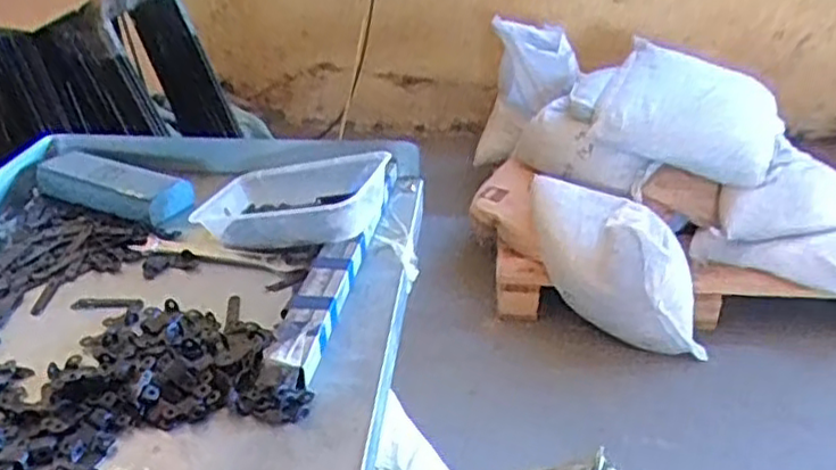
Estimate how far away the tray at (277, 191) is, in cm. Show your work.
Edge pixels: (189, 221), (387, 189)
True size ~ 17.7 cm
Apparent size = sqrt((387 - 189)**2 + (221 - 189)**2) = 201 px
Focal length ~ 770 px
Depth = focal length * true size / apparent size = 770 * 17.7 / 201 = 67.8 cm
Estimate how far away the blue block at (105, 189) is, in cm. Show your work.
Edge pixels: (36, 165), (191, 206)
True size ~ 15.7 cm
Apparent size = sqrt((191 - 36)**2 + (206 - 165)**2) = 160 px
Depth = focal length * true size / apparent size = 770 * 15.7 / 160 = 75.6 cm
